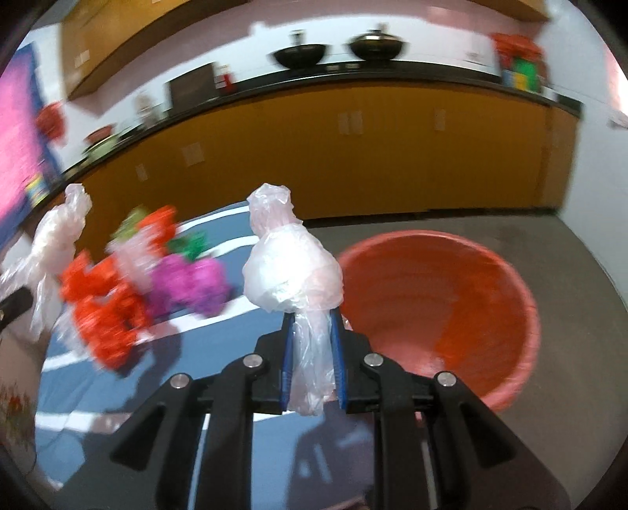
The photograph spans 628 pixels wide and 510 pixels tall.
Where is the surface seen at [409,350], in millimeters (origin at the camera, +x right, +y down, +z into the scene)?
(192, 186, 423)

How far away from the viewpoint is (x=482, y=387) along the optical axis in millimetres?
222

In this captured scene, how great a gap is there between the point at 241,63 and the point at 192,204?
98.7cm

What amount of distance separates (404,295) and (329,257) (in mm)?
320

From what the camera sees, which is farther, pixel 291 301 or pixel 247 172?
pixel 247 172

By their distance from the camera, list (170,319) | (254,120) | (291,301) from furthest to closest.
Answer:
1. (254,120)
2. (170,319)
3. (291,301)

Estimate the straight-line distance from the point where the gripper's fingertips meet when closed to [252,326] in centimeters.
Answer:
15.2

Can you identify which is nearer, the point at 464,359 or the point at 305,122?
the point at 464,359

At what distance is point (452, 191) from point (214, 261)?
1.198 meters

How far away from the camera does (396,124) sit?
0.889 metres

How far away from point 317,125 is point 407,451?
108.1 cm

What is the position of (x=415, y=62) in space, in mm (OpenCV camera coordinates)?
(647, -1219, 1040)

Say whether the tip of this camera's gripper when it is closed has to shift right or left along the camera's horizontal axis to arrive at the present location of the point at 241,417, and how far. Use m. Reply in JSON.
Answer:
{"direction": "left", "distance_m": 0.021}

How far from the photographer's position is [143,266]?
26.6cm

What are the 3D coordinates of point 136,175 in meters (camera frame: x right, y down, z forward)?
(-1.047, -0.482, 1.097)

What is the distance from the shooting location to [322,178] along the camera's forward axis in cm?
109.7

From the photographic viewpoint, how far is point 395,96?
2.652ft

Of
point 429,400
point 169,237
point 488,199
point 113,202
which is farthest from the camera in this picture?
point 113,202

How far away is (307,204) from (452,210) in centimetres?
83.9

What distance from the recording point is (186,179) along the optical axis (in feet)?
3.681

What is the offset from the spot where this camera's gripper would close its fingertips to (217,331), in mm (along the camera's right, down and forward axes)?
(-112, 52, 129)

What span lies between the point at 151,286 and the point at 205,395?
0.271 m

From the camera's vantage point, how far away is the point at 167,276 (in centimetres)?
26.6

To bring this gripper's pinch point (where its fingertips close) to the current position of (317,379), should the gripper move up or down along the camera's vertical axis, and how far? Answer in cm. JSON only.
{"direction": "down", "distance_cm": 2.1}

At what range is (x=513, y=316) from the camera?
224 mm

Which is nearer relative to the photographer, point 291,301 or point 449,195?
point 291,301

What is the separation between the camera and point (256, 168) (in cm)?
107.8
